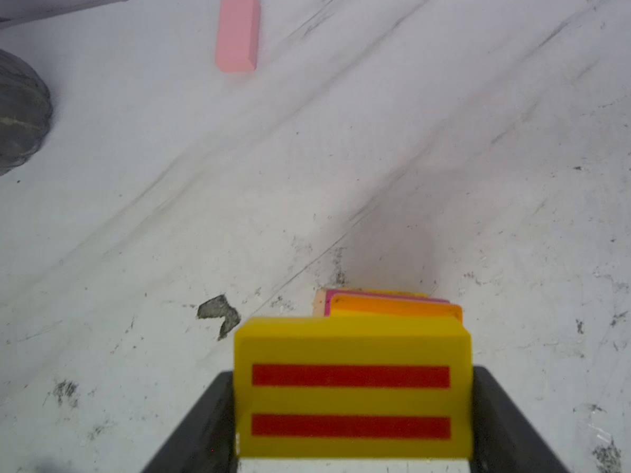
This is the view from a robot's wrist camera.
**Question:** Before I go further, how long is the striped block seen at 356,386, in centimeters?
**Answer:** 5.6 cm

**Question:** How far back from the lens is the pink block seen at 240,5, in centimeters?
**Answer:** 29.5 cm

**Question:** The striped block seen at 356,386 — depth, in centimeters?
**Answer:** 8.4 cm

